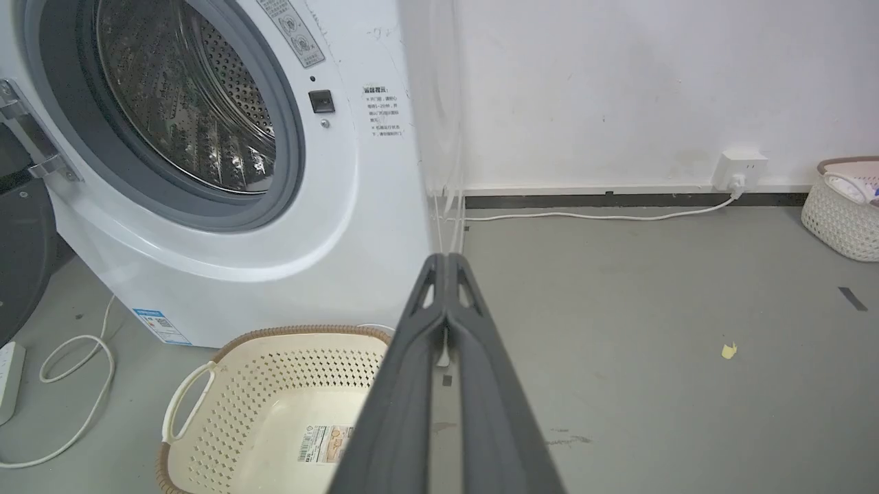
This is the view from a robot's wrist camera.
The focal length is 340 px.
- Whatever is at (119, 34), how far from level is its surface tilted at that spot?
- about 57 degrees
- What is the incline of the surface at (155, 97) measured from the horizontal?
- about 88 degrees
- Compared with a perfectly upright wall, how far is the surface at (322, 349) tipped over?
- about 8 degrees
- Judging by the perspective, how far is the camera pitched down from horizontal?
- about 40 degrees
